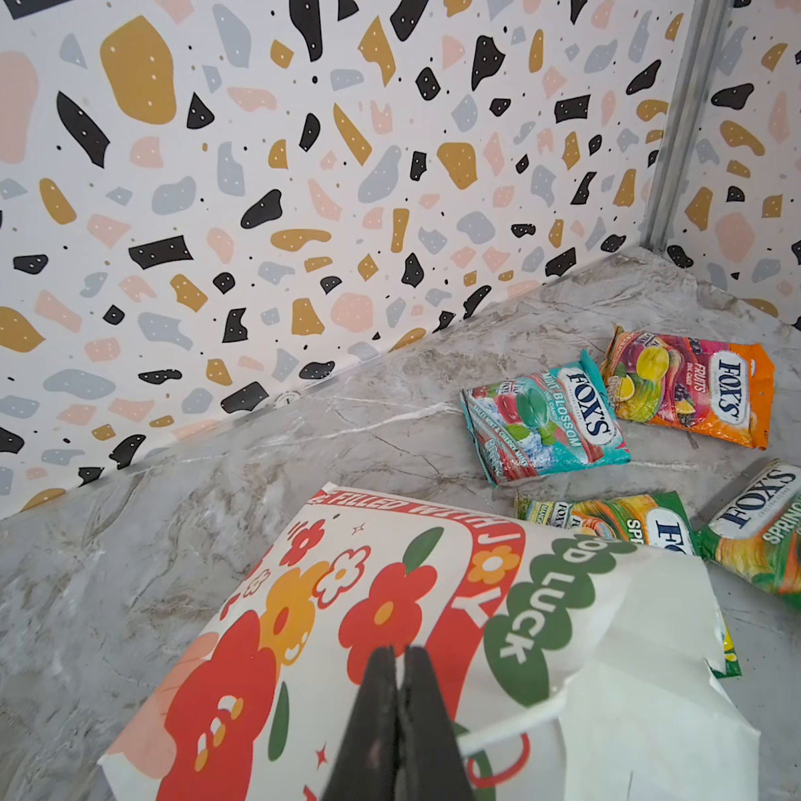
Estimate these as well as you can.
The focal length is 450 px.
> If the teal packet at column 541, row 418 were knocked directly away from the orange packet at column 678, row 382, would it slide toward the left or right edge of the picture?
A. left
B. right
A
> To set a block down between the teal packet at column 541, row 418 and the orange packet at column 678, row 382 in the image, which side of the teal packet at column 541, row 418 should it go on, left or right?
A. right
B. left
A
